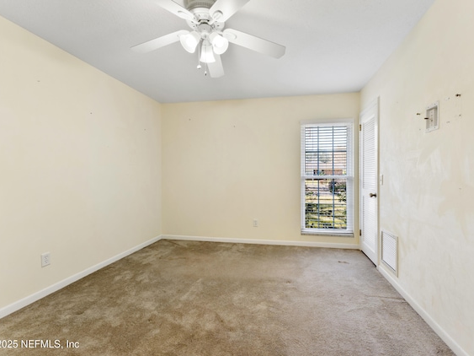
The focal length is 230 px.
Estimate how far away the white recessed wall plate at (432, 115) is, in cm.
171.1
